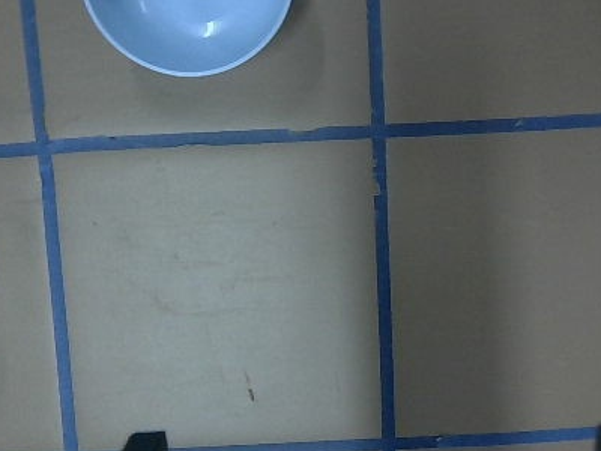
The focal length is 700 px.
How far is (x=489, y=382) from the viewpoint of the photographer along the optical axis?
1.740ft

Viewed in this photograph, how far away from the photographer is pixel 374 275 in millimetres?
518

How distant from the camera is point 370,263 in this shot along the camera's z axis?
51.7cm

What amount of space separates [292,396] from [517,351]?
17.4 cm

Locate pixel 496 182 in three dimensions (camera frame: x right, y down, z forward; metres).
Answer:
(0.143, -0.031, 0.505)

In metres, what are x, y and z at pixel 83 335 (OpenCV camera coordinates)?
(-0.161, 0.082, 0.529)

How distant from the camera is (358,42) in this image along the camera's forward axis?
1.605ft

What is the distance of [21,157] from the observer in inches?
19.96

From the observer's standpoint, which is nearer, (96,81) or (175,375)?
(96,81)

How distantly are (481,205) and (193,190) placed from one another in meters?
0.211

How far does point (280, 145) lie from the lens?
1.649 feet

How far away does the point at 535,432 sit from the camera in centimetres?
53.7

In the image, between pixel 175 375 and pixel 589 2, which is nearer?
pixel 589 2

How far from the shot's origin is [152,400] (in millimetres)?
537

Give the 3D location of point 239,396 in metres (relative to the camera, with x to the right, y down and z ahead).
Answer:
(-0.046, 0.129, 0.535)

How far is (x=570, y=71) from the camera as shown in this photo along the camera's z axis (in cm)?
49.0

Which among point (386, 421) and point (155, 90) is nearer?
point (155, 90)

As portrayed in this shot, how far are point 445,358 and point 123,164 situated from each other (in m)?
0.278

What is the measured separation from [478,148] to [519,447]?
0.765 ft

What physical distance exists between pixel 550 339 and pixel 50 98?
1.338 ft

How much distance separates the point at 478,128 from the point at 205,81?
200mm
